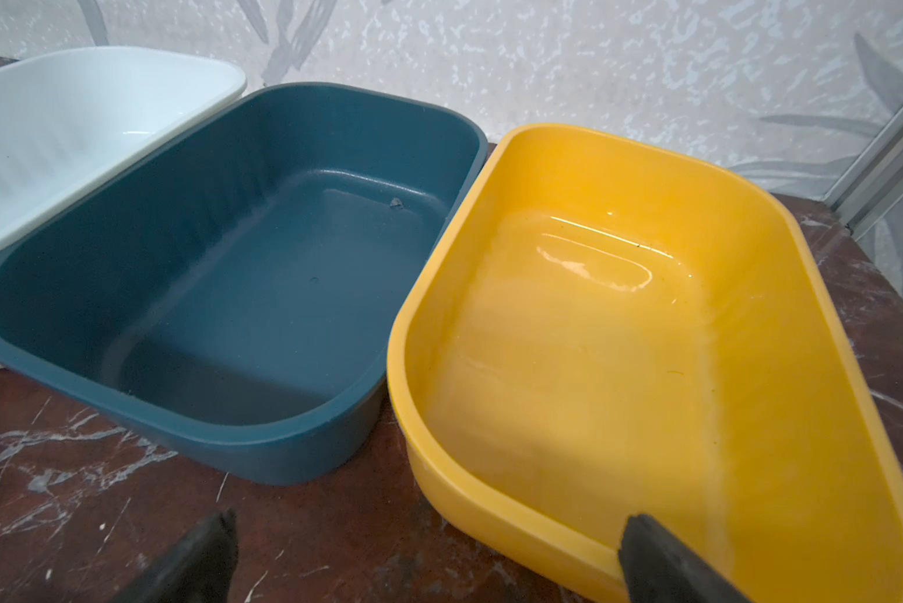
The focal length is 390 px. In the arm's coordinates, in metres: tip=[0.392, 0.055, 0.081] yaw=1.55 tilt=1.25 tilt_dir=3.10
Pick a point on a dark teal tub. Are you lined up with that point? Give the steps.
Dark teal tub: at (202, 299)
Going straight down, the gripper lands at: (405, 601)
Offset right in the picture ≈ -0.121 m
Offset up in the picture ≈ 0.133 m
Picture right, in the arm's axes = (cos(yaw), sin(yaw)) = (cos(1.55), sin(1.55)) = (0.021, 1.000)
Picture up, in the arm's axes = (-sin(yaw), cos(yaw)) = (-1.000, 0.021)
Move = offset right × picture right + offset up × picture up = -0.121 × (0.021, 1.000) + 0.133 × (-1.000, 0.021) = (-0.136, -0.118) m
Target = tip + move = (0.392, 0.055) + (-0.136, -0.118) = (0.256, -0.063) m
Distance to move = √((-0.136)² + (-0.118)²) = 0.180 m
Lined up (within 0.02 m)? 0.180 ≥ 0.02, so no
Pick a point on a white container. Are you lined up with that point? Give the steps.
White container: at (4, 144)
Going straight down, the gripper lands at: (405, 601)
Offset right in the picture ≈ -0.281 m
Offset up in the picture ≈ 0.234 m
Picture right, in the arm's axes = (cos(yaw), sin(yaw)) = (cos(1.55), sin(1.55)) = (0.021, 1.000)
Picture up, in the arm's axes = (-sin(yaw), cos(yaw)) = (-1.000, 0.021)
Move = offset right × picture right + offset up × picture up = -0.281 × (0.021, 1.000) + 0.234 × (-1.000, 0.021) = (-0.240, -0.276) m
Target = tip + move = (0.392, 0.055) + (-0.240, -0.276) = (0.152, -0.221) m
Distance to move = √((-0.240)² + (-0.276)²) = 0.366 m
Lined up (within 0.02 m)? 0.366 ≥ 0.02, so no
